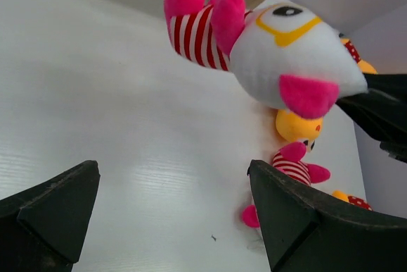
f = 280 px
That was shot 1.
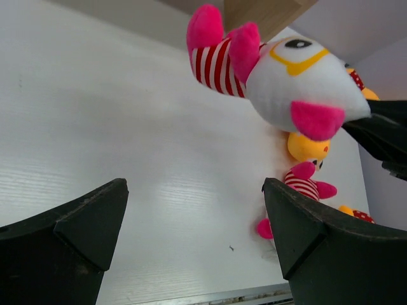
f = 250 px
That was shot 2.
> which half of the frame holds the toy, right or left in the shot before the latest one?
Right
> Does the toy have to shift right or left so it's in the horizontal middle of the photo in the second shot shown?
Left
